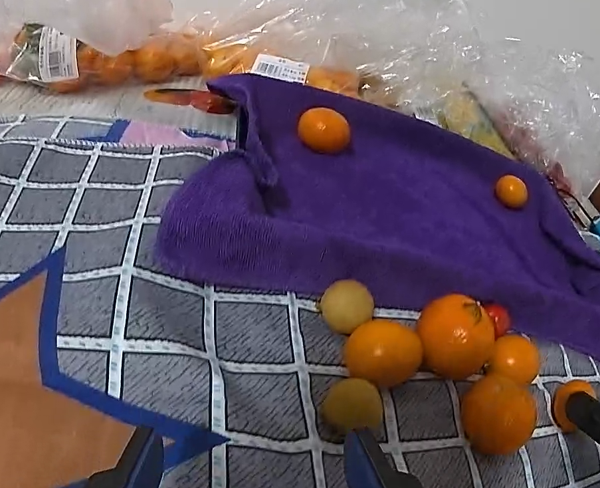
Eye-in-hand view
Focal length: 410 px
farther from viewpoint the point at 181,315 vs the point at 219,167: point at 219,167
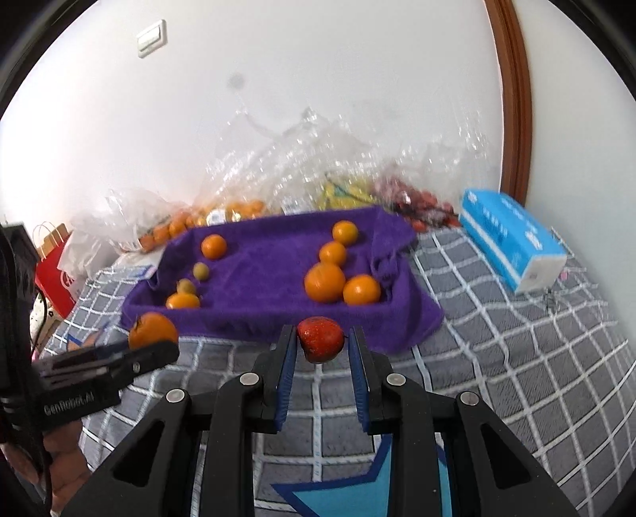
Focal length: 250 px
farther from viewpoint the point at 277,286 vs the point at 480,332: point at 277,286
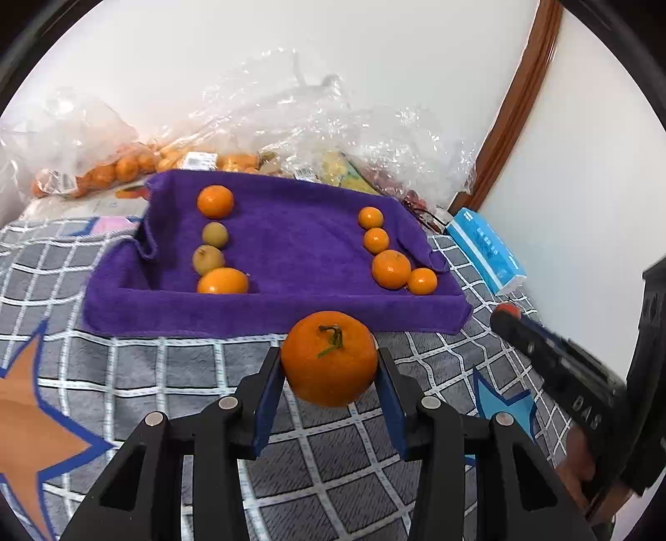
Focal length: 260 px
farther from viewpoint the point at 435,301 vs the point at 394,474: point at 435,301
